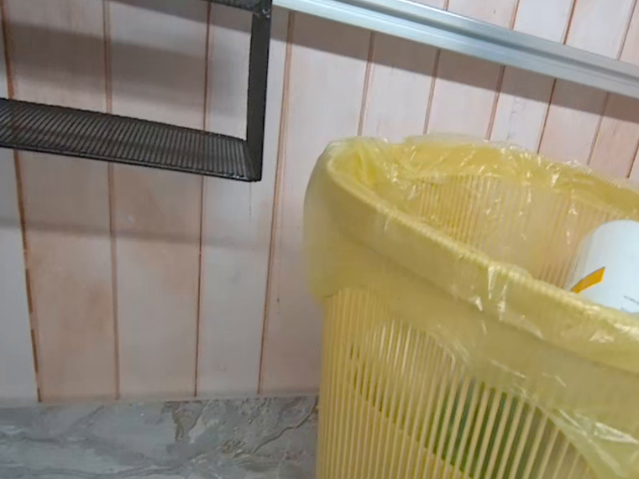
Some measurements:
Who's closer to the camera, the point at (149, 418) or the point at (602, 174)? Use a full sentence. For the point at (149, 418) versus the point at (602, 174), closer to the camera is the point at (602, 174).
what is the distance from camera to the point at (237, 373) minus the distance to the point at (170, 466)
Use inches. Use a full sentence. The point at (237, 373) sits deeper in the scene than the point at (170, 466), by 4.6 in.
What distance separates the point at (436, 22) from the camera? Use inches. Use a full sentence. Relative to the camera, the point at (436, 22) sits at a depth of 20.4 in.
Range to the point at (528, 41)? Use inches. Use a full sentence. From where the picture was taken, the point at (528, 41) is about 20.8 in away.
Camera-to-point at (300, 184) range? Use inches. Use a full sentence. From the lens, the point at (300, 184) is about 23.0 in away.
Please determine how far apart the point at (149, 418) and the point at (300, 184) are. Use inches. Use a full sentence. Measured point to point, the point at (149, 418) and the point at (300, 184) are 9.8 in apart.
